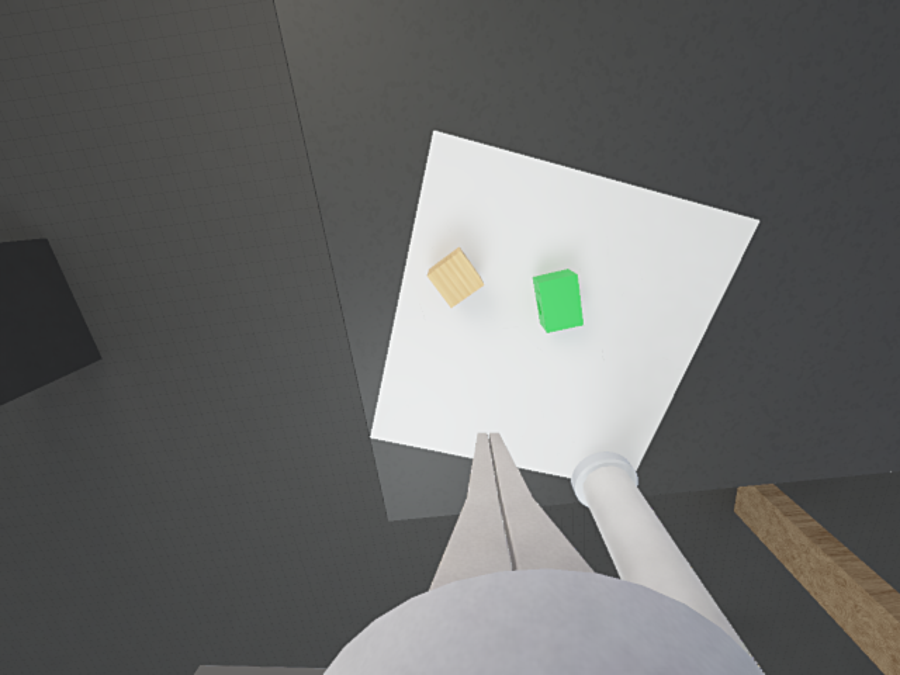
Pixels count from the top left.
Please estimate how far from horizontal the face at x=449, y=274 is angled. ~0 deg.
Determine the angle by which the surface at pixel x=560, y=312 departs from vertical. ~90 deg.
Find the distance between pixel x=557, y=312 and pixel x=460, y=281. ~120 mm.
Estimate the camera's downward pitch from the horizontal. ~70 deg.
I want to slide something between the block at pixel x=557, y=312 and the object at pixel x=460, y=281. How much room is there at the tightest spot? ~62 mm.
